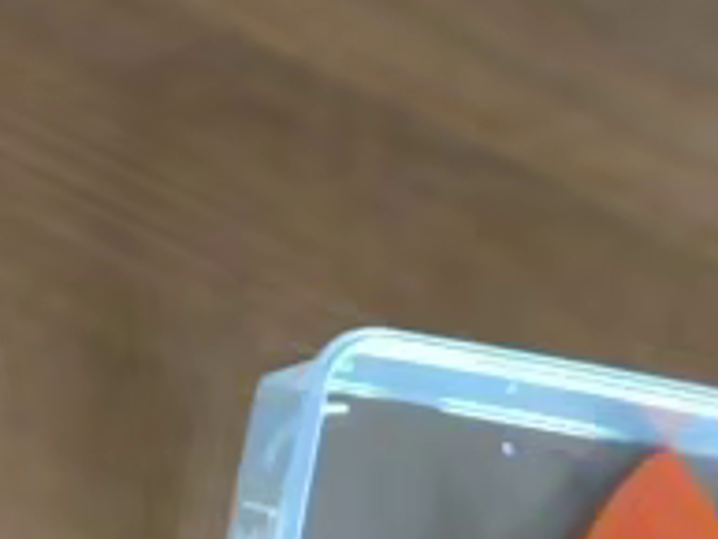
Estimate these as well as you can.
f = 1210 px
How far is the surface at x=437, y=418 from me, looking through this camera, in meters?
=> About 0.477m.
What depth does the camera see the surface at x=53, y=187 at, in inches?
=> About 17.0in.
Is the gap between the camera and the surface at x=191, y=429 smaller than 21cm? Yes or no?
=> No.
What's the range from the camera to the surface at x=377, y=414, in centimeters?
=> About 46.9cm.
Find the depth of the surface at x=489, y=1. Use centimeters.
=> About 50.7cm.
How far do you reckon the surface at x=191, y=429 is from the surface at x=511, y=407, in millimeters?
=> About 126mm.
